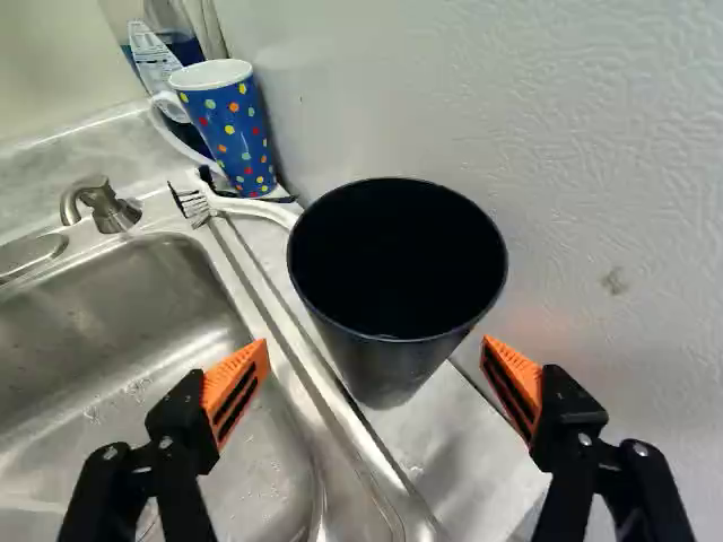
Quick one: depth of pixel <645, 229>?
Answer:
3.6 inches.
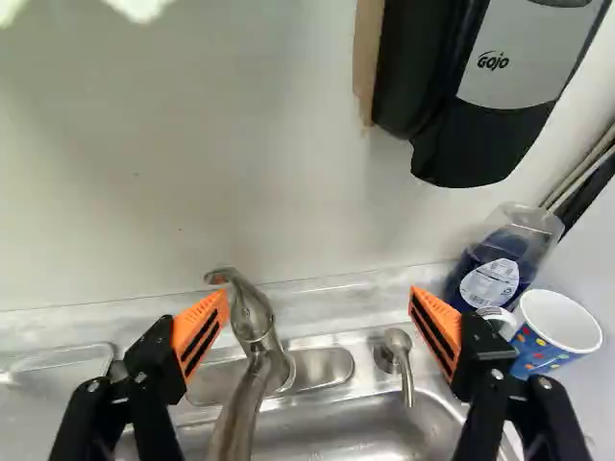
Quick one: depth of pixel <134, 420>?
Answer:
3.4 inches.
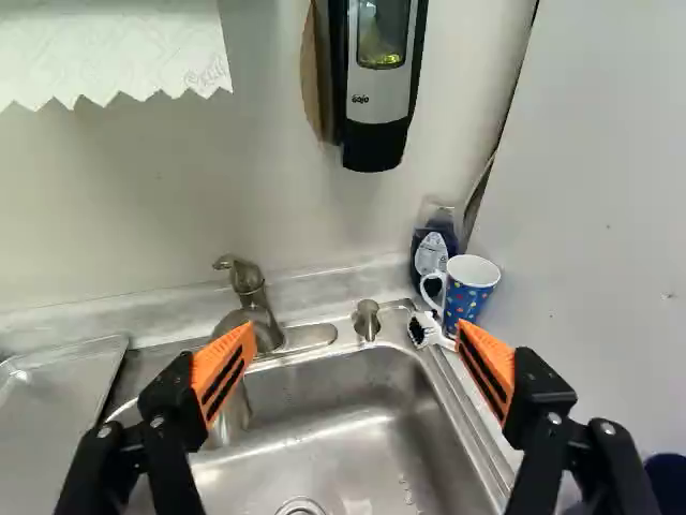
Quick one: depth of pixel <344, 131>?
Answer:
12.6 inches.
